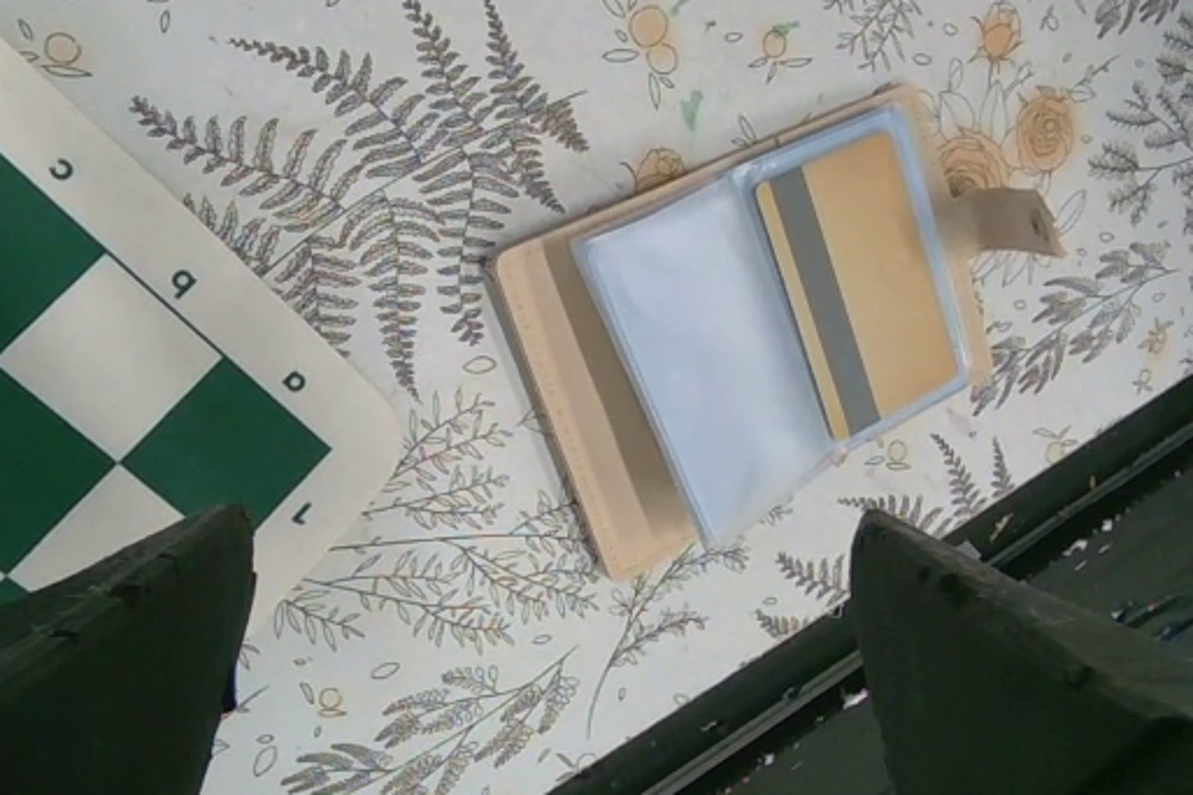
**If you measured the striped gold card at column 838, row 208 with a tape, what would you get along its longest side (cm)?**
9 centimetres

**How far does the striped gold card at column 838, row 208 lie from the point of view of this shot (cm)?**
31 centimetres

